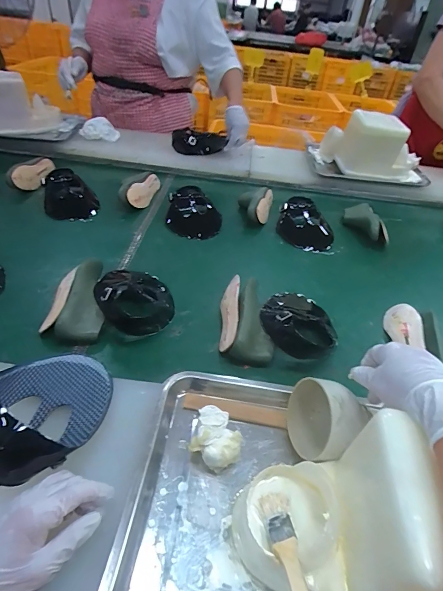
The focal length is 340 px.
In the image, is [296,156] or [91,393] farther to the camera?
[296,156]

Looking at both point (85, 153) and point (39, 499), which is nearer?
point (39, 499)

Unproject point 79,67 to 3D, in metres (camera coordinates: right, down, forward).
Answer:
(-0.491, -0.786, 1.181)

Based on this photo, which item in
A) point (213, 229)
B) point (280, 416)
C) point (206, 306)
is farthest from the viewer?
point (213, 229)

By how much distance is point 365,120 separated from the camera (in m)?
1.015

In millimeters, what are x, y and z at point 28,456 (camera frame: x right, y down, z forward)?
(-201, 168, 356)

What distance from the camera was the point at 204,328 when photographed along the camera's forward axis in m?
0.638

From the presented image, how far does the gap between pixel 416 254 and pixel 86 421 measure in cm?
88.5

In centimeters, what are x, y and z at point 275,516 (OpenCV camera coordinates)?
(5.0, 20.6, 31.8)

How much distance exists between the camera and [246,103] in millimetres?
2073

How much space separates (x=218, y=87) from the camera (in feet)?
3.926

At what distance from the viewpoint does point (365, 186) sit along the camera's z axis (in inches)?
44.56

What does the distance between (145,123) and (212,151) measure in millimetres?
325

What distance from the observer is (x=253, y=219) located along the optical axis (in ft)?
3.032

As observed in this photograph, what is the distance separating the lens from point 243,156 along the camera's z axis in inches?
45.65

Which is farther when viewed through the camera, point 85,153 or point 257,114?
point 257,114

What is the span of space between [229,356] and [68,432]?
0.881ft

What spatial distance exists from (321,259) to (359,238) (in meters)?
0.188

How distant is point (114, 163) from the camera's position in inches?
47.16

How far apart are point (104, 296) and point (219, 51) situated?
0.942m

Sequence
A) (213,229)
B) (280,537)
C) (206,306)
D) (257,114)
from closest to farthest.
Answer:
(280,537)
(206,306)
(213,229)
(257,114)

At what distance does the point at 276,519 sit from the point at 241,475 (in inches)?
3.41

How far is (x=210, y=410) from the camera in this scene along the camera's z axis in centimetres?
43.2
